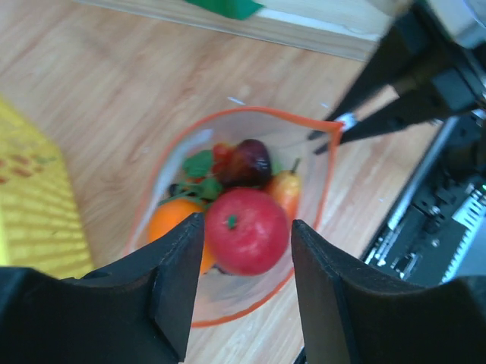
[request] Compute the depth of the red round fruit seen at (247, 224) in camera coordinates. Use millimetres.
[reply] 242
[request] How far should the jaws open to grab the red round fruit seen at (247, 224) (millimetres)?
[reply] 70
